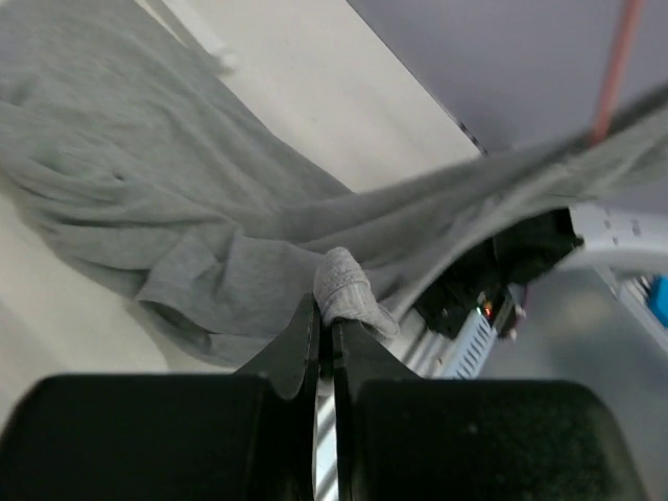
Input: How far away from the viewer does point (643, 246) sit (mm)? Roughly is fine.
Output: 396 millimeters.
Input: Point (8, 122) vs point (197, 108), which is nearer the lens?
Output: Point (8, 122).
Input: farther from camera: point (593, 352) or point (22, 391)?
Output: Point (593, 352).
Input: camera-to-point (567, 293) minus camera-to-point (331, 160) (mm)? Roughly is fine.
Output: 135 millimeters.
Input: Not the pixel distance, the real one: how far is point (331, 160) from point (22, 391) (mm)? Roughly is fine.
Output: 365 millimeters.
Input: Straight-line distance, point (8, 122) to point (643, 246) (mm)? Roughly is fine.
Output: 560 millimeters.
